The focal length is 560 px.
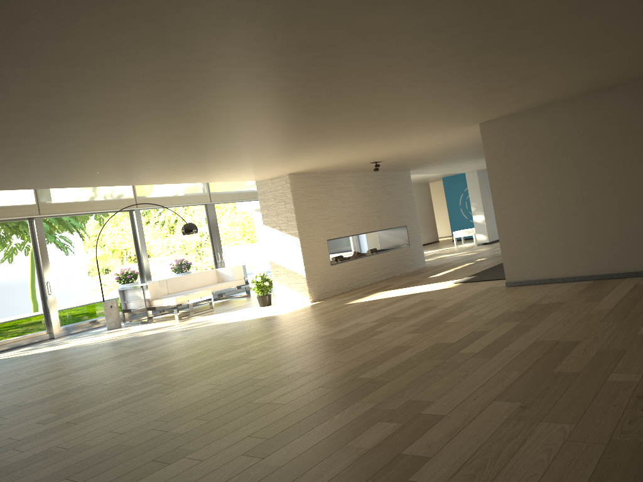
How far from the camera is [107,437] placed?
330 centimetres

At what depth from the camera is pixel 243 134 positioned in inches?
192

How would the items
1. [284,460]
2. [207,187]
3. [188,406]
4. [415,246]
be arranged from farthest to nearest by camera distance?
[207,187]
[415,246]
[188,406]
[284,460]

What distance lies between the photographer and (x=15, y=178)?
5.11 meters

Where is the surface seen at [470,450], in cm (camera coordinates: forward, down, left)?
(226, 88, -60)

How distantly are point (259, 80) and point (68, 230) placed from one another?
7.72m

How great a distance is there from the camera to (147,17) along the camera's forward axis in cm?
225

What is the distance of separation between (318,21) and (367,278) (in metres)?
7.16

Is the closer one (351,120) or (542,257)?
(351,120)

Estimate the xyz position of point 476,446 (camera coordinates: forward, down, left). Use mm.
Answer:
(2294, 877, -638)

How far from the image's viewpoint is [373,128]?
5676 millimetres

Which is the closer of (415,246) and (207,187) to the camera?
(415,246)

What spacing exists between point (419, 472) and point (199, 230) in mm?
10370

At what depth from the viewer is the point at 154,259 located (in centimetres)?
1103

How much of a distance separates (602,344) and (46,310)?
28.8 ft

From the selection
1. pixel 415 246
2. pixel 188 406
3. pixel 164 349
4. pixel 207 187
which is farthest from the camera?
pixel 207 187

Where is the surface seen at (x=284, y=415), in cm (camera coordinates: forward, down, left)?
(313, 102, 21)

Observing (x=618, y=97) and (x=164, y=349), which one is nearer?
(x=618, y=97)

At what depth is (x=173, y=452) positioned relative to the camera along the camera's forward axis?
2.84 meters

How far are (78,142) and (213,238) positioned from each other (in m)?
8.16

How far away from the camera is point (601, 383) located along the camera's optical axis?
9.11 ft

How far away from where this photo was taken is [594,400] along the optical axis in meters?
2.58

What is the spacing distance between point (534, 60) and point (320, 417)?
2.91m
